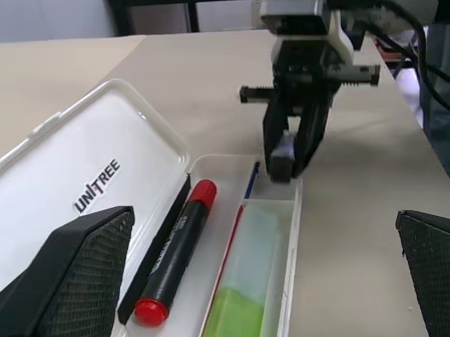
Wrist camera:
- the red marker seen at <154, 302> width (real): 1.8cm
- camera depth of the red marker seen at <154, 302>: 20.8cm
